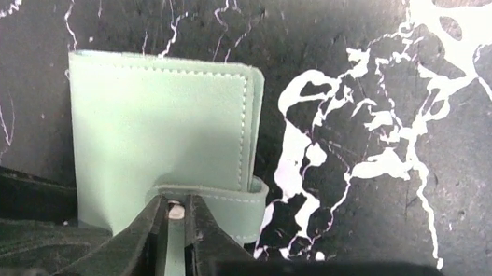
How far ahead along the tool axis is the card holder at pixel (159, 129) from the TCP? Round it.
1 inch.
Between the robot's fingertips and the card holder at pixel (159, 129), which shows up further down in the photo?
In the photo, the robot's fingertips appear further down.
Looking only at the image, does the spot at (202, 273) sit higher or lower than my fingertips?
The spot at (202, 273) is lower in the image.
